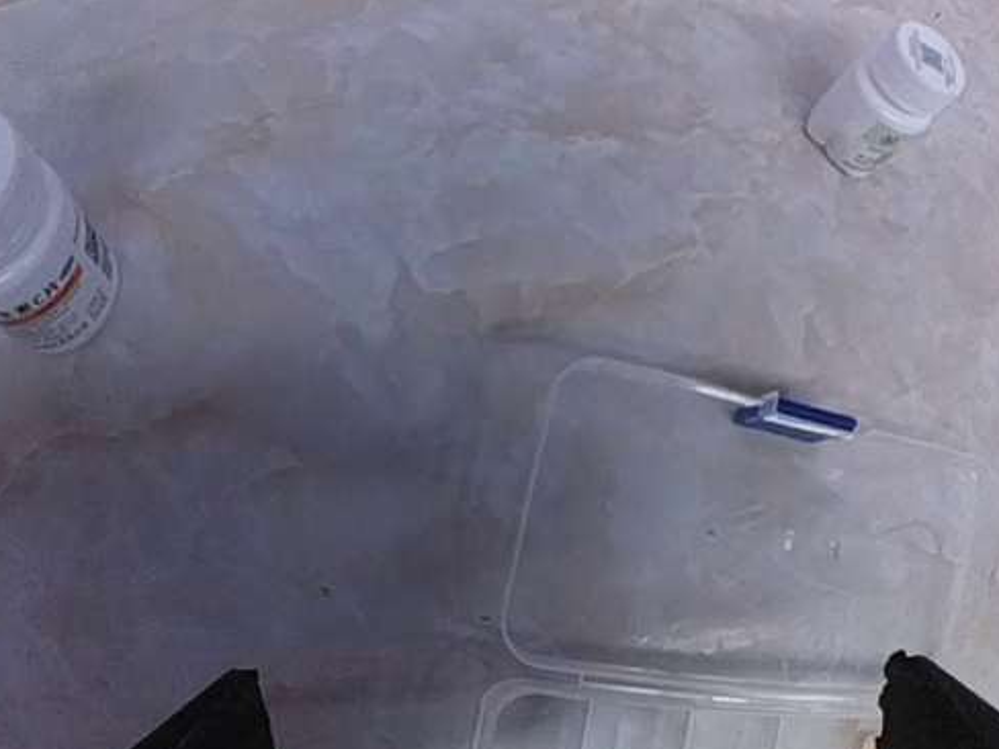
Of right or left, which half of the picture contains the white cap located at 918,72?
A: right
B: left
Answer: A
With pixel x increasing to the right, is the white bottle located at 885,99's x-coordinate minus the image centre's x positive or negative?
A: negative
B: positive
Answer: B
